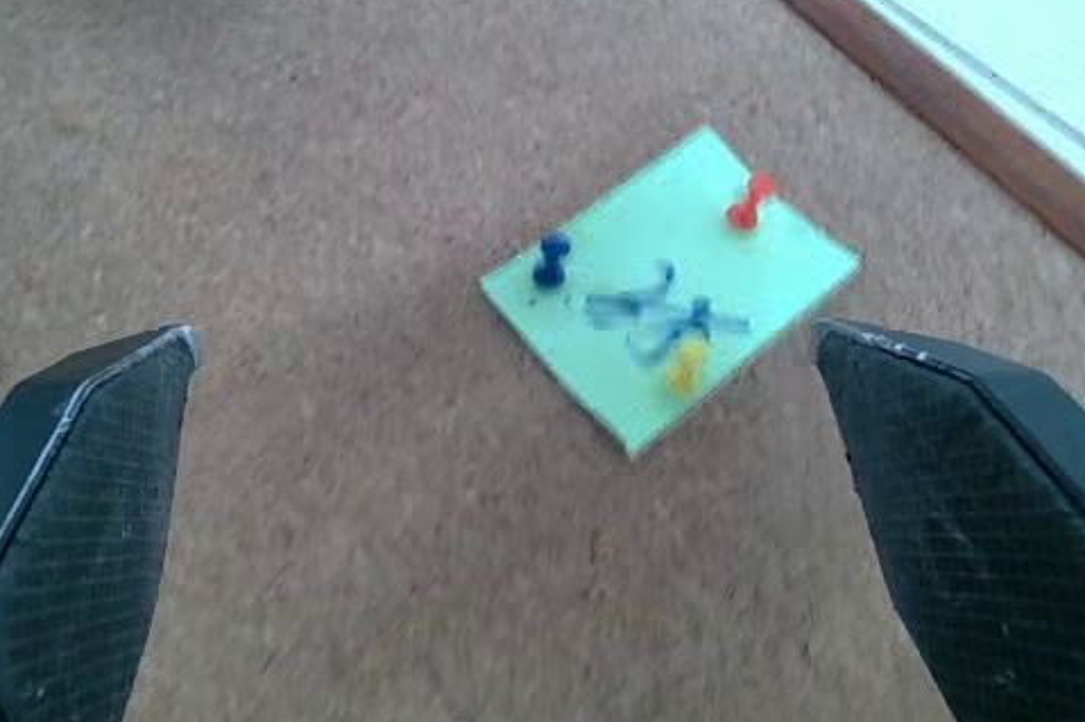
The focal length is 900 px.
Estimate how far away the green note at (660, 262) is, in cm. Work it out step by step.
True size: about 5.2 cm
Opposite edges: (605, 197), (745, 363)
Size in pixels = sqrt((745 - 605)^2 + (363 - 197)^2) = 217 px
Depth = focal length * true size / size in pixels = 900 * 5.2 / 217 = 21.6 cm
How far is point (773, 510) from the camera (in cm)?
17.9
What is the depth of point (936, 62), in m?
0.237
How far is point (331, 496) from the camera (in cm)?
18.2
